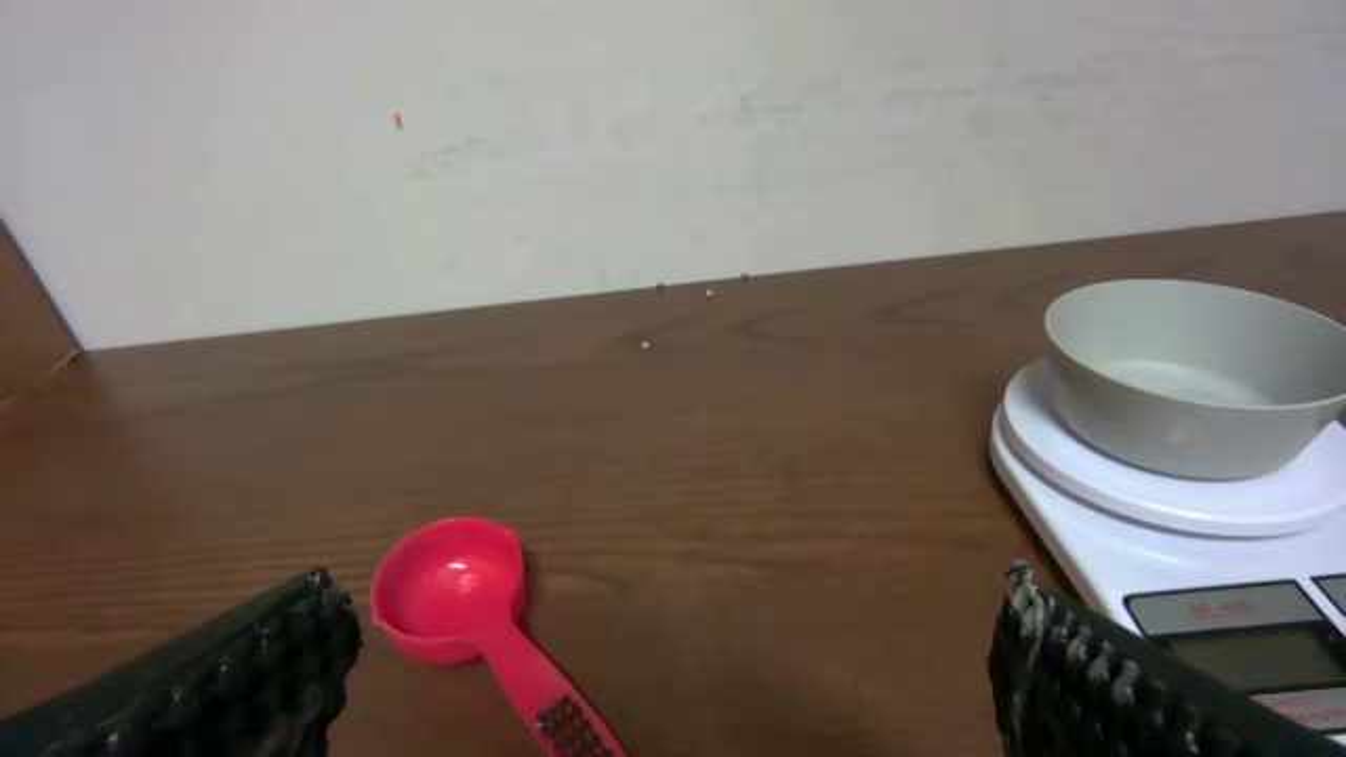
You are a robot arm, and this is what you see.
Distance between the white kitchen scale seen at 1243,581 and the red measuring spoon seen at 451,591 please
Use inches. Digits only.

12.9

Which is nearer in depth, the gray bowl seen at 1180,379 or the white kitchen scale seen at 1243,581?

white kitchen scale

